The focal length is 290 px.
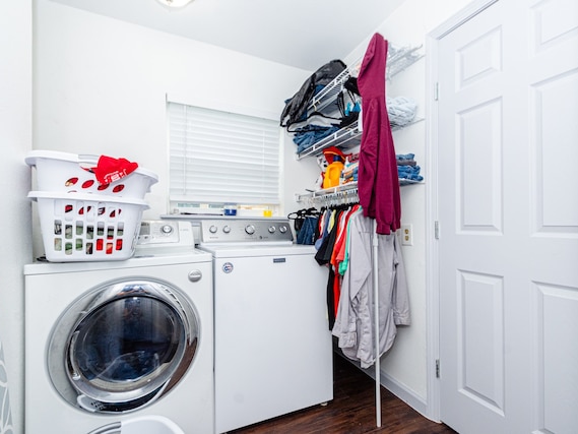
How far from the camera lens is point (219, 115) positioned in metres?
2.36

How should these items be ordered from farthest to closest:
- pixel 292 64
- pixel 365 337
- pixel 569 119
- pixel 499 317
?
pixel 292 64 → pixel 365 337 → pixel 499 317 → pixel 569 119

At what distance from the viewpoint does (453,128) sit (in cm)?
150

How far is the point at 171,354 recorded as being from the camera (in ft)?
4.67

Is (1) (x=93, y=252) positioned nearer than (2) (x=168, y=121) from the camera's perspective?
Yes

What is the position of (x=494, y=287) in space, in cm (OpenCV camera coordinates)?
(95, 33, 132)

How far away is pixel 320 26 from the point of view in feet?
6.69

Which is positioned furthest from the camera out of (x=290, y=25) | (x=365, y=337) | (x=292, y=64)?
(x=292, y=64)

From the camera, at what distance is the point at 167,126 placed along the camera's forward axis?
7.23 feet

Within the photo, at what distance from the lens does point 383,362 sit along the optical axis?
1.97 meters

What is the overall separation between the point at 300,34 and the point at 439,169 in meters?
1.40

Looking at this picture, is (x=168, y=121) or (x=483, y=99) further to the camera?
(x=168, y=121)

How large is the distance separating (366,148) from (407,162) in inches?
13.6

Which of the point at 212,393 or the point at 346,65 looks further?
the point at 346,65

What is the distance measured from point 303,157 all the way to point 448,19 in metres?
1.33

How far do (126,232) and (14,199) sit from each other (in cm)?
40

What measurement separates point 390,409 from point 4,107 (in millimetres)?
2306

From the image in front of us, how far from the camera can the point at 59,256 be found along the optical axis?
1174 millimetres

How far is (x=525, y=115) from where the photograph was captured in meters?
1.19

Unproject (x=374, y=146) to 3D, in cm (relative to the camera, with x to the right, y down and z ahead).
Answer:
(42, -34, 143)

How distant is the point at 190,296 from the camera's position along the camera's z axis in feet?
4.71

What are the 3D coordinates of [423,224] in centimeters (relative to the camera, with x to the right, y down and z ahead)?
(78, 4, 167)

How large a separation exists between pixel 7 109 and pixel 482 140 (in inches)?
77.5
